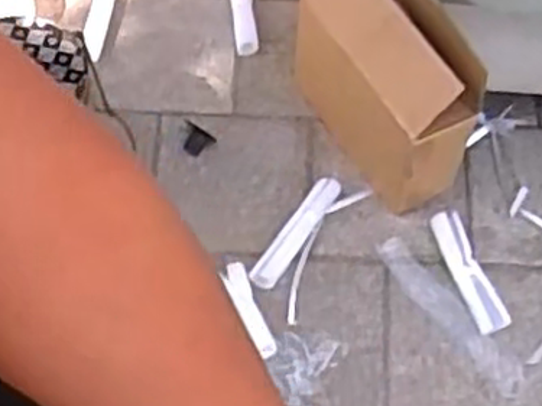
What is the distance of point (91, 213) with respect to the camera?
0.284 m

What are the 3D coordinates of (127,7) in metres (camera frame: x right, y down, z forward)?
(-0.246, -0.335, 1.605)

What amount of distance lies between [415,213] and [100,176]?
1173mm

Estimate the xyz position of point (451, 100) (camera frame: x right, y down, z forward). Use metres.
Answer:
(0.239, -0.136, 1.233)

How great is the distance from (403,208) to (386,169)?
0.075 meters

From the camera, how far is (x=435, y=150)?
141.4 centimetres

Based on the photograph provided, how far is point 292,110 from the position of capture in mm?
1522

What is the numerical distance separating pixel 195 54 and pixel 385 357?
0.609 m

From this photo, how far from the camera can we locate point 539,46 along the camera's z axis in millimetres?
1298

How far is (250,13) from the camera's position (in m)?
1.570

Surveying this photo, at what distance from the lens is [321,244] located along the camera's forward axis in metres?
1.402

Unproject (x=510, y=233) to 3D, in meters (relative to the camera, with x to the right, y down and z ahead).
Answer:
(0.365, 0.046, 1.411)

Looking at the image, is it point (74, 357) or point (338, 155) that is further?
point (338, 155)

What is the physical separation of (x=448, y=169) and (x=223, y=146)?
13.91 inches

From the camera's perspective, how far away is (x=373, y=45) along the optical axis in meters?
1.314

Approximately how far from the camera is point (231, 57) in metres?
1.575

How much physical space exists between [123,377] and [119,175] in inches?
2.65

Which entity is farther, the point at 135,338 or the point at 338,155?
the point at 338,155

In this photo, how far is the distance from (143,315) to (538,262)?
1180 millimetres

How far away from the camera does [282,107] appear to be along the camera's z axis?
5.008 feet

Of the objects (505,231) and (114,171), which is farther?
(505,231)
